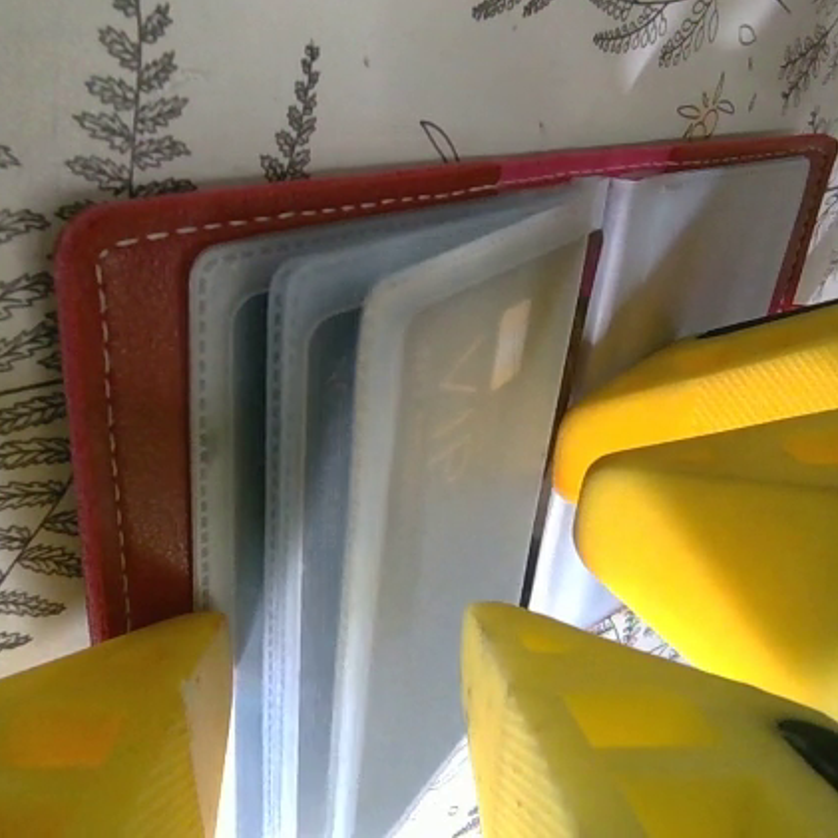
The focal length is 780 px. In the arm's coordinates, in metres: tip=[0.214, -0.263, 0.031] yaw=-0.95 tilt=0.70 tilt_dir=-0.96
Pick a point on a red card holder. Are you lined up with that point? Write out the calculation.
Red card holder: pixel (128, 251)
Spot straight below the gripper: (311, 615)
Gap right in the image ≈ -0.015 m
Gap up in the image ≈ 0.050 m
Image right, in the arm's axes = (cos(yaw), sin(yaw)) = (cos(-0.95), sin(-0.95)) = (0.582, -0.813)
Image up, in the arm's axes = (-sin(yaw), cos(yaw)) = (0.813, 0.582)
Move = gap right × image right + gap up × image up = -0.015 × (0.582, -0.813) + 0.050 × (0.813, 0.582) = (0.032, 0.041) m
New position = tip + move = (0.214, -0.263) + (0.032, 0.041) = (0.246, -0.222) m
Distance to move = √(0.032² + 0.041²) = 0.052 m
Lined up (within 0.02 m)? 0.052 ≥ 0.02, so no
